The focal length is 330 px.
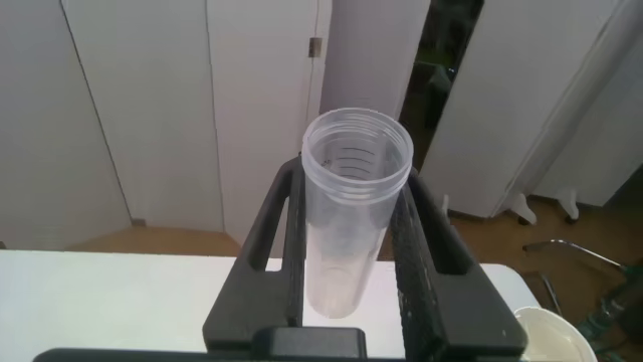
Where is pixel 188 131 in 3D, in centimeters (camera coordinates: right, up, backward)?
(-45.1, 18.3, -112.3)

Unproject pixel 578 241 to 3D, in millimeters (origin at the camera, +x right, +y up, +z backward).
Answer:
(1270, -281, -1581)

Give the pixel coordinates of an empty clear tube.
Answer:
(351, 217)

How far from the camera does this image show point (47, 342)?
340mm

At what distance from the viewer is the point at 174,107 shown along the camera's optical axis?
3.502ft

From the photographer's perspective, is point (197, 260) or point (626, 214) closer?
point (197, 260)

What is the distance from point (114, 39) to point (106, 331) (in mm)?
902

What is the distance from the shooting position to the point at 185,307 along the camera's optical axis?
0.388m

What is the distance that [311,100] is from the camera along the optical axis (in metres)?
0.808

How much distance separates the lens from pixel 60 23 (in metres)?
0.902

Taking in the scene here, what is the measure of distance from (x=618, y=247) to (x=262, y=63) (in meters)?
1.885

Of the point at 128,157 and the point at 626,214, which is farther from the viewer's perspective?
the point at 626,214

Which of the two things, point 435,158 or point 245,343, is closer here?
point 245,343

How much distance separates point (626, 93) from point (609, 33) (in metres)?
0.518

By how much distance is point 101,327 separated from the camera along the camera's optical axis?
0.358 meters

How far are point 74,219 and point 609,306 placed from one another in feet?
5.941

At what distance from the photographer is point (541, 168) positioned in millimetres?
1595

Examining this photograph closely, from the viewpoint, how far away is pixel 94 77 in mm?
1010
